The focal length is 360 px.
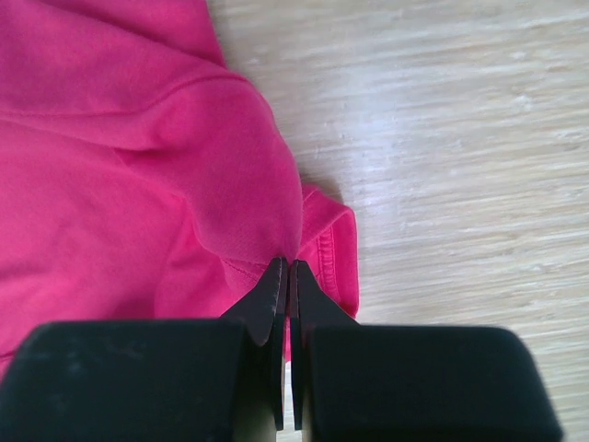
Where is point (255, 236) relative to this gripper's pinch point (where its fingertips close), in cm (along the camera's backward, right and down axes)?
(-1.3, -1.5, -1.1)

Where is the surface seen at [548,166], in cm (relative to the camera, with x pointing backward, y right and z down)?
(-22.5, 15.9, -3.4)

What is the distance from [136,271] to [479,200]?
23.0 centimetres

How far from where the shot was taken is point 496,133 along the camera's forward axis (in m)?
0.214

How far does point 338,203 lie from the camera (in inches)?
8.34

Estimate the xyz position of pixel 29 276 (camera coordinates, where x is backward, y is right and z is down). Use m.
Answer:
(-0.234, -0.174, 0.037)

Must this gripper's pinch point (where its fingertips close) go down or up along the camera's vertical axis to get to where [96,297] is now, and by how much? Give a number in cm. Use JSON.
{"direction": "down", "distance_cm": 3.5}

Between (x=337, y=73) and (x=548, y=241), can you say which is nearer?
(x=337, y=73)

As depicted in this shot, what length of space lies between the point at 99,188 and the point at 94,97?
59 mm

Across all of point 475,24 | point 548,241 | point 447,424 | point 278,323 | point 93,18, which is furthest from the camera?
point 548,241

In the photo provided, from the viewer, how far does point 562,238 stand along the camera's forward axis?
251 millimetres

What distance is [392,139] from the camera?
0.693 feet

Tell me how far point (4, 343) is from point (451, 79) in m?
0.344

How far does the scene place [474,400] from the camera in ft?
0.100

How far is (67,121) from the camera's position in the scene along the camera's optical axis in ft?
0.580

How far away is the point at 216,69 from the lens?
0.177 meters

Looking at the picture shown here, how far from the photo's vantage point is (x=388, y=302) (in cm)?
26.7

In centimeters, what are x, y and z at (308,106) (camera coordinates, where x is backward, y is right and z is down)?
(-20.0, 0.7, -6.3)

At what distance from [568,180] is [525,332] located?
13.2 centimetres

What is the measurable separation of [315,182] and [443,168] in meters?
0.080

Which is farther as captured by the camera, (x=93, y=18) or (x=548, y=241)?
(x=548, y=241)

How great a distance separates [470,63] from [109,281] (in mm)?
258

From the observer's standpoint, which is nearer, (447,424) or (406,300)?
(447,424)

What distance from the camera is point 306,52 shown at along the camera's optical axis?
0.187 m

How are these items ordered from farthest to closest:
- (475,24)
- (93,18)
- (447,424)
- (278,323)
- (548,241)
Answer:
(548,241) → (475,24) → (93,18) → (278,323) → (447,424)

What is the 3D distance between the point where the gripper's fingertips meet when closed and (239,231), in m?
0.031

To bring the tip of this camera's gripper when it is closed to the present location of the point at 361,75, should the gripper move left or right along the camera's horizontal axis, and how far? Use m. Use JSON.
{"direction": "right", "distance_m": 0.038}
